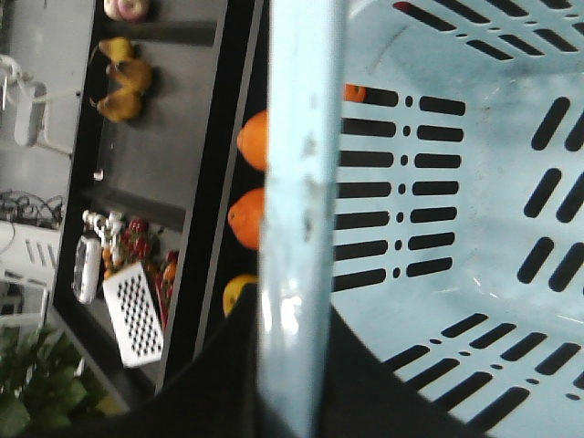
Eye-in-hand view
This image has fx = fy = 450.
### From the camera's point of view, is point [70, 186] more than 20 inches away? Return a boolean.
True

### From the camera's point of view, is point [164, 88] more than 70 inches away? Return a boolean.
False

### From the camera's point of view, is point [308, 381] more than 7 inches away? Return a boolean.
False

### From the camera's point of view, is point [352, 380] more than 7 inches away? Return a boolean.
False

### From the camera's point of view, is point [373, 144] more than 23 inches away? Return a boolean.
False

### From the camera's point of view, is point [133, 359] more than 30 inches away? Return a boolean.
True

